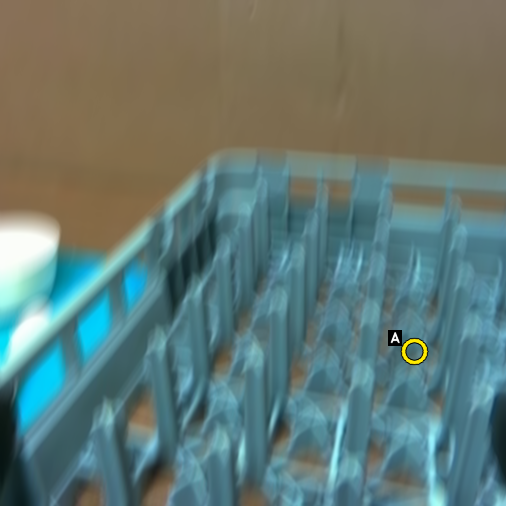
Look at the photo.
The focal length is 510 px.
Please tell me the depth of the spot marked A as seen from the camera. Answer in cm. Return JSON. {"value_cm": 36.5}
